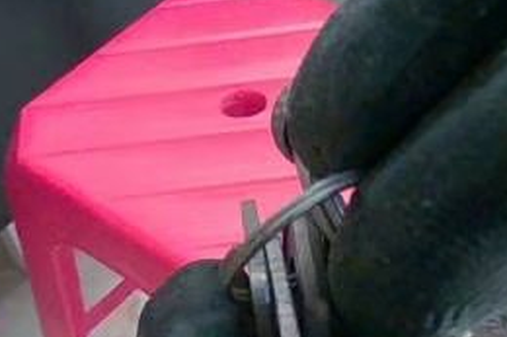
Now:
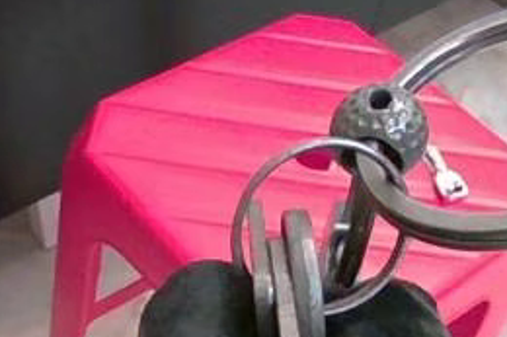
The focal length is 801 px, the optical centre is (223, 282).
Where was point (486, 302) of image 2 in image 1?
hidden
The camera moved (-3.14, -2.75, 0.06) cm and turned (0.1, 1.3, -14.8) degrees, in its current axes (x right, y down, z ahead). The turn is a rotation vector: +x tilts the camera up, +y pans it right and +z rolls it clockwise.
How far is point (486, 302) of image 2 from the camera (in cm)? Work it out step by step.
Match in image 1: hidden, so can't triangulate
Depth ≈ 59.2 cm
